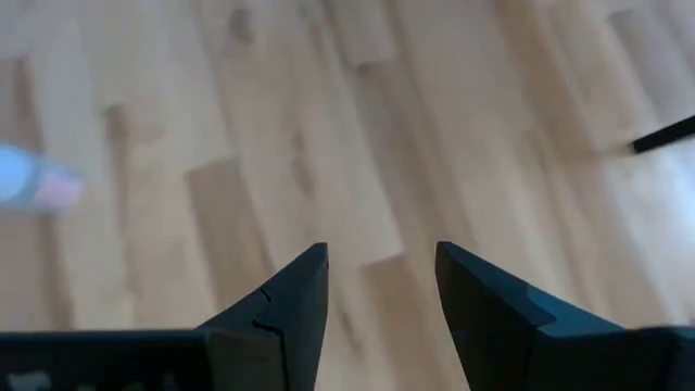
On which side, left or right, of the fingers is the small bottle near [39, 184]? Left.
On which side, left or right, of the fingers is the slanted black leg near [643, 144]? Right.
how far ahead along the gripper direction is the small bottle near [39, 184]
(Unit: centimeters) 9.9 cm.
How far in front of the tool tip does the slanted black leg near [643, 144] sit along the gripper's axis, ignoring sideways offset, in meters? 0.160 m.
